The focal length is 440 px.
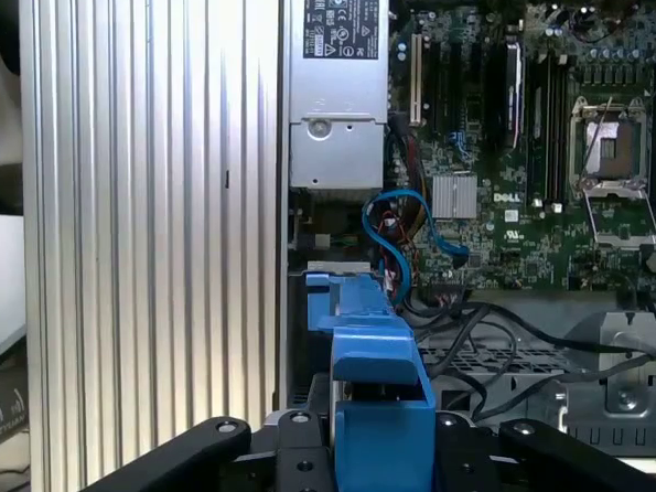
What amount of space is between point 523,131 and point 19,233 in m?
0.601

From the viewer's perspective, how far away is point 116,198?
453 millimetres

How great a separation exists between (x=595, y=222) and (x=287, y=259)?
33.1cm

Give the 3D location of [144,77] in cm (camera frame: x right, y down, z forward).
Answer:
(-18.9, -17.4, 45.1)

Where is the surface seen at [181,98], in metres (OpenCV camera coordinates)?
(-0.151, -0.152, 0.452)

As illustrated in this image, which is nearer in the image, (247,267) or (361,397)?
(361,397)

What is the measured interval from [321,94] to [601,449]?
367mm

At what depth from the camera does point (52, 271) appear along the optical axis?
1.483 ft

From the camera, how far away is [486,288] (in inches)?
17.39

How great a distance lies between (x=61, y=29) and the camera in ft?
1.484

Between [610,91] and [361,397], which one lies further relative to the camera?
[610,91]

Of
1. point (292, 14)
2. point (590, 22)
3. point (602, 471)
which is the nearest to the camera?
point (602, 471)

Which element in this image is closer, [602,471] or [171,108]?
[602,471]

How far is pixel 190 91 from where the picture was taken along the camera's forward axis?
1.485 ft

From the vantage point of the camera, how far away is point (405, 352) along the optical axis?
0.101 m

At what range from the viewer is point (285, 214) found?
11.40 inches

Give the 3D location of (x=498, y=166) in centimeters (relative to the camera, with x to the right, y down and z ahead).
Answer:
(17.0, -7.9, 43.7)

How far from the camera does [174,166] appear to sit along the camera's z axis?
45.2cm

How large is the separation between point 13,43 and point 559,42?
1.988 feet

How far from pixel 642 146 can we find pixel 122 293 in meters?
0.548

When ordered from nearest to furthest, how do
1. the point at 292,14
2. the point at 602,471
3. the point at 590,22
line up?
1. the point at 602,471
2. the point at 292,14
3. the point at 590,22

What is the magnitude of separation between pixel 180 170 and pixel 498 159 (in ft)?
1.060

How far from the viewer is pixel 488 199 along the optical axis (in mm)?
438
